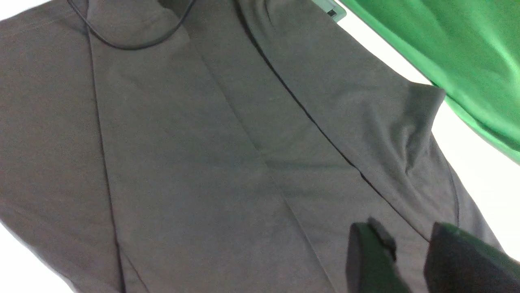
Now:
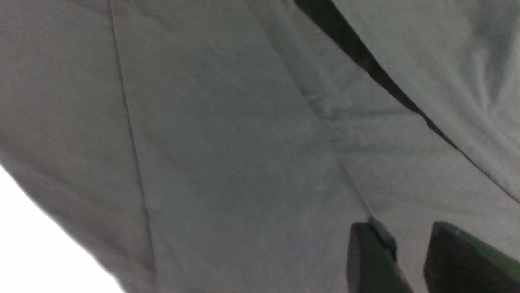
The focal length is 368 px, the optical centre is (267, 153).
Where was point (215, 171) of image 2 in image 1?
[180, 210]
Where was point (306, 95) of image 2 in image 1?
[259, 148]
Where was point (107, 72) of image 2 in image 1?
[88, 122]
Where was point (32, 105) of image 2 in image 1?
[18, 147]
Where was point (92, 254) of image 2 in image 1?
[67, 279]
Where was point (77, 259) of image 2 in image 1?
[49, 285]
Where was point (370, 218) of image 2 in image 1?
[311, 251]
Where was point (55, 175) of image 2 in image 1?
[34, 209]
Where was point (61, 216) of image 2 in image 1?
[37, 246]
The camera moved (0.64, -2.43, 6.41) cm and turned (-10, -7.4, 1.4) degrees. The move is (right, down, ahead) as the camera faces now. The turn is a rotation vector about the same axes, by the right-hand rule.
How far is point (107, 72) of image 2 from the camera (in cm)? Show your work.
Same point in image 1: (88, 122)
Lens distortion: small
Corrected for the turn = (88, 122) rotated by (10, 7.4, -1.4) degrees = (138, 63)
Parallax in x = 138 - 107 = 31 px
Pixels from centre = 138 - 267 = -129 px
Depth = (focal length * move right - pixels from centre * move ahead) / parallax = (368 * 0.64 - (-129) * 6.41) / 31 = (235.52 - (-826.89)) / 31 = 1062.41 / 31 = 34.3 cm
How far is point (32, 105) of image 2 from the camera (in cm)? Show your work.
Same point in image 1: (18, 147)
Lens distortion: small
Corrected for the turn = (18, 147) rotated by (10, 7.4, -1.4) degrees = (78, 90)
Parallax in x = 78 - 32 = 46 px
Pixels from centre = 78 - 267 = -189 px
Depth = (focal length * move right - pixels from centre * move ahead) / parallax = (368 * 0.64 - (-189) * 6.41) / 46 = (235.52 - (-1211.49)) / 46 = 1447.01 / 46 = 31.5 cm
